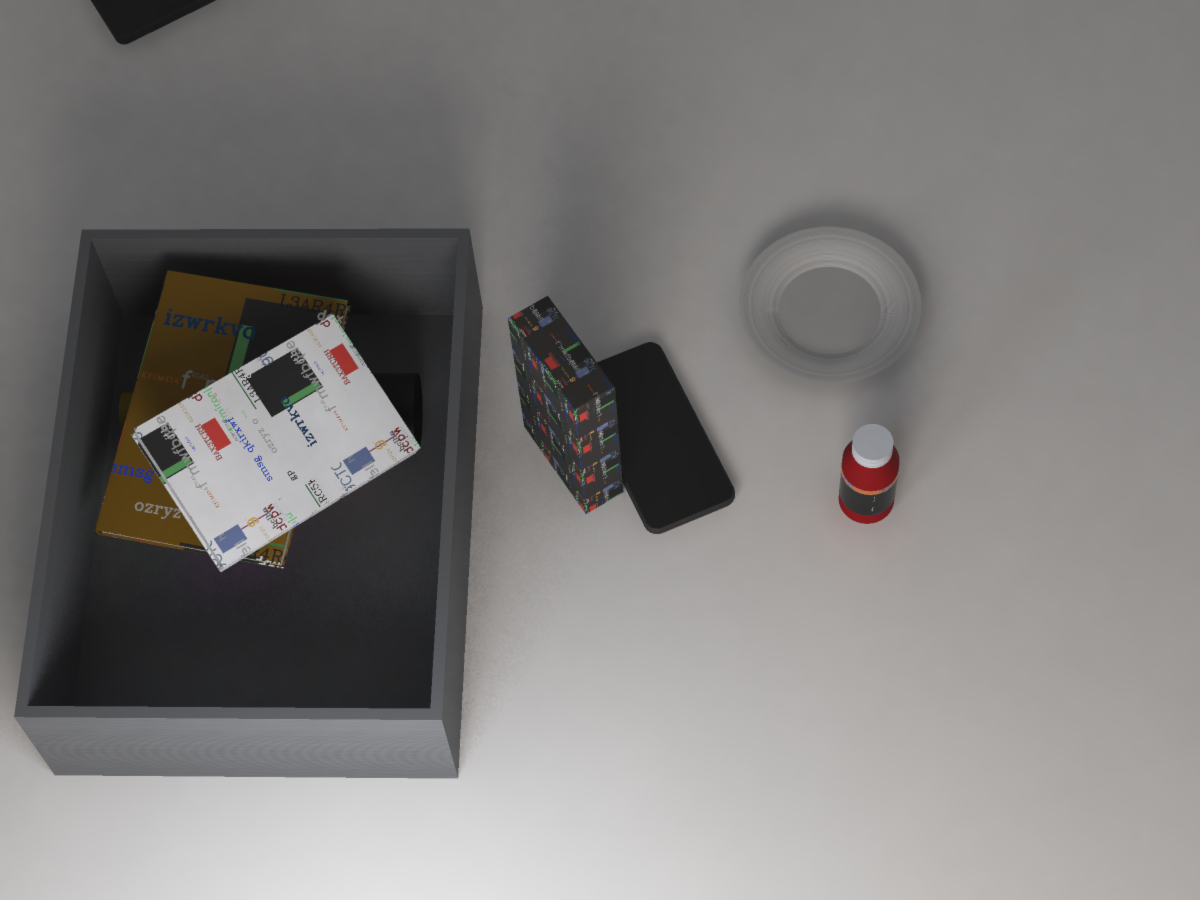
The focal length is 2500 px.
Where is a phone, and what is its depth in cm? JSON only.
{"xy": [663, 443], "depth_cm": 194.6}
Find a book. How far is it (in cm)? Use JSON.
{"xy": [275, 442], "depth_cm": 183.9}
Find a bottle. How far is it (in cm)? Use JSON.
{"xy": [869, 475], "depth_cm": 185.1}
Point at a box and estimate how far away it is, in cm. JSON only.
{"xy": [567, 404], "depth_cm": 178.6}
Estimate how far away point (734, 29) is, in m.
2.13
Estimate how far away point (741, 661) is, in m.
1.87
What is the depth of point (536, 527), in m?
1.93
